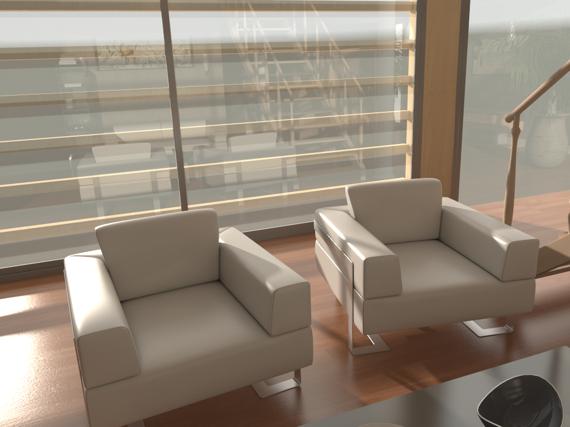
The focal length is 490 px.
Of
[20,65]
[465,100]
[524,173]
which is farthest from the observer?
[524,173]

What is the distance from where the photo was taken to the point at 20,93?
3.34 meters

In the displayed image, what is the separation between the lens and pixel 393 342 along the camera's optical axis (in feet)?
8.48

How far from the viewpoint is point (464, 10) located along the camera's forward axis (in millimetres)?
4378

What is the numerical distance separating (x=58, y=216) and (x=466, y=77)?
3.71 meters

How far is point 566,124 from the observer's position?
5.17 metres

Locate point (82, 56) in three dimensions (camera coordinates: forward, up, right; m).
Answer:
(3.42, 1.08, -1.40)

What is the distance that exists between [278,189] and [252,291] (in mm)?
2143

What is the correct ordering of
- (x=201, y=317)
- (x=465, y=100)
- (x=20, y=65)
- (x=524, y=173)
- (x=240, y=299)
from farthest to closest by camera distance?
1. (x=524, y=173)
2. (x=465, y=100)
3. (x=20, y=65)
4. (x=240, y=299)
5. (x=201, y=317)

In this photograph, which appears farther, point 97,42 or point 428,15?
point 428,15

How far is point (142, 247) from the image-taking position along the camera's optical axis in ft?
7.55

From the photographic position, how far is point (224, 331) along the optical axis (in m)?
1.98

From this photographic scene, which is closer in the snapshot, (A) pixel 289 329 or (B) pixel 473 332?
(A) pixel 289 329

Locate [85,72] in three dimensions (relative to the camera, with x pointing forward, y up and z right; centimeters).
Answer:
(345, 99, -139)

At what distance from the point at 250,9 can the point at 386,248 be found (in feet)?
7.66

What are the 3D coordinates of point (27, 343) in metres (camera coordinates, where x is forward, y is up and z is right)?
(2.72, -0.72, -1.42)

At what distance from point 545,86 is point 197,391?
2.21m

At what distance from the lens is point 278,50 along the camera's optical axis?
387 cm

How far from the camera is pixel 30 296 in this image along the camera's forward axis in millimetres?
3327

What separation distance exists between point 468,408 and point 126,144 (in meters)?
2.95

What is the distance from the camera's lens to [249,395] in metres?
2.21

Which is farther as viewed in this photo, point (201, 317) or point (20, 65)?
point (20, 65)

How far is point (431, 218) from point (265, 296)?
1.35 meters
